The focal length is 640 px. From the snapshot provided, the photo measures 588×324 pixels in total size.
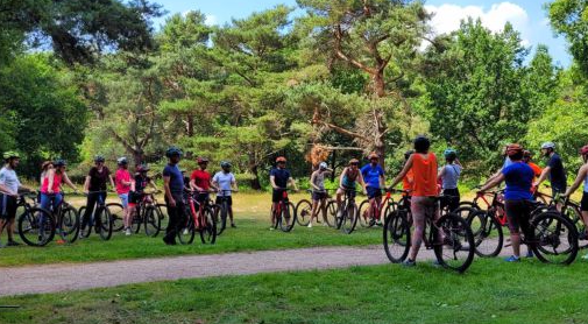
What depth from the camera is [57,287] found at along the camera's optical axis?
7423mm

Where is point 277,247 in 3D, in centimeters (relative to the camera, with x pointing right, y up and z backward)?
(-29, -154, -1162)

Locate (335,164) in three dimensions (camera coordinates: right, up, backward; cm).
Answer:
(317, -22, -4832)

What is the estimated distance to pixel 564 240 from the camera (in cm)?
901

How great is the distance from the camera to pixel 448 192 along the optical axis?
39.6ft

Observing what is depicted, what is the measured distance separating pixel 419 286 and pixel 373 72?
101ft

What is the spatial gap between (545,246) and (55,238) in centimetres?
950

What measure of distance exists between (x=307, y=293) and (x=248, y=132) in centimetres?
3491

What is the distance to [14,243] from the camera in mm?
12080

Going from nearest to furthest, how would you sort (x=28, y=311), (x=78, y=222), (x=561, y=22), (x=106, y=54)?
(x=28, y=311) → (x=78, y=222) → (x=106, y=54) → (x=561, y=22)

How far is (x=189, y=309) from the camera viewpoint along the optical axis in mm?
6183

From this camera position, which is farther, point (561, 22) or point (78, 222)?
point (561, 22)

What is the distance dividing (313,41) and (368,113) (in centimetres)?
519

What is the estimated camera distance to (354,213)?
15282 millimetres

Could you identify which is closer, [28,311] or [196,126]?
[28,311]

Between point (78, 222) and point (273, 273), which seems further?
point (78, 222)

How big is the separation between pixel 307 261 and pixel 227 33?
36555 millimetres

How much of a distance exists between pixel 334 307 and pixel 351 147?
3392 centimetres

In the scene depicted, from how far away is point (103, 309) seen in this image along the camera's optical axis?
20.1ft

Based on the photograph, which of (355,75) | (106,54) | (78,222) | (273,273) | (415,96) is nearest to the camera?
(273,273)

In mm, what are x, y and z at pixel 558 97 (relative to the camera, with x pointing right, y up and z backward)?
(19894, 4862, -47709)

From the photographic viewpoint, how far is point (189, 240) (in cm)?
1242

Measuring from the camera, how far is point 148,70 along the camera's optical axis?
40.3 metres
